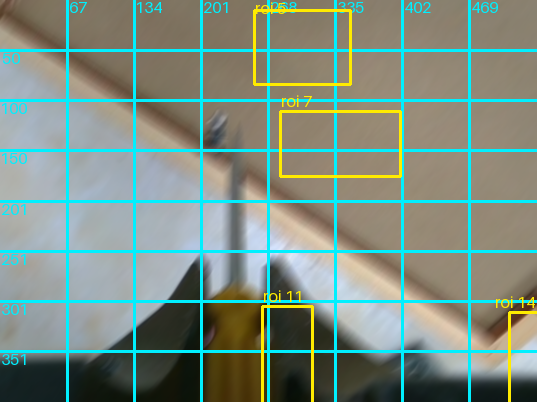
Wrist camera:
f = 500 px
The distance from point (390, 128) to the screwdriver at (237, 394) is eighteen centimetres.
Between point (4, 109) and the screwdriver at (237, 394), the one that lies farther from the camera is point (4, 109).
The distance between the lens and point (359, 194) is twenty-six centimetres.
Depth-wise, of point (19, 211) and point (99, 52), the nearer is point (99, 52).
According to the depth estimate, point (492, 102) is twenty-four centimetres from the camera.
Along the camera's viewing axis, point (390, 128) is twenty-five centimetres out.
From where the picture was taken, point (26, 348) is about thirty-three centimetres away.
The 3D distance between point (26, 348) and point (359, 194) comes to twenty-five centimetres.
